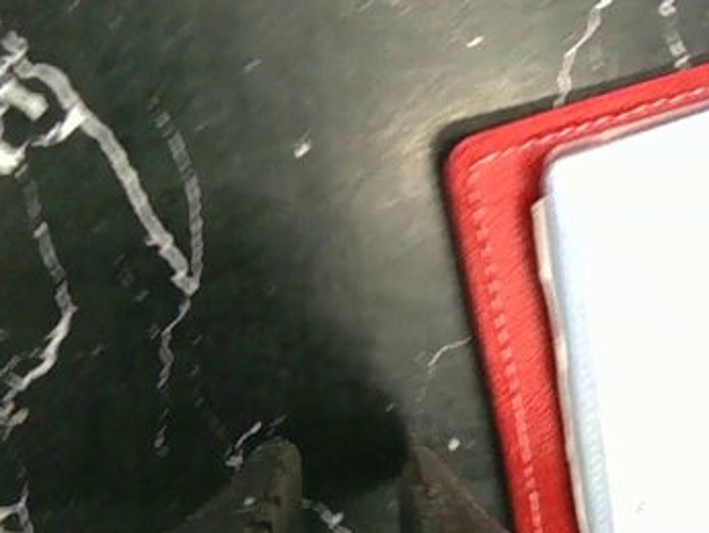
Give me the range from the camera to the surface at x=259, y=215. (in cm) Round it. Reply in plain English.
The surface at x=259, y=215 has a depth from the camera of 13 cm.

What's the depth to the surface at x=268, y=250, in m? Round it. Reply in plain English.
From the lens, the surface at x=268, y=250 is about 0.13 m away.

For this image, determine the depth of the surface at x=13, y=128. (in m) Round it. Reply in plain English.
The camera is separated from the surface at x=13, y=128 by 0.12 m.

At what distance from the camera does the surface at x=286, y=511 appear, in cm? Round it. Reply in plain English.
The depth of the surface at x=286, y=511 is 13 cm.

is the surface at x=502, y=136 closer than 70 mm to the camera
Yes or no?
No.

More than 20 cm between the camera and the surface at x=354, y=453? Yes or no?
No.

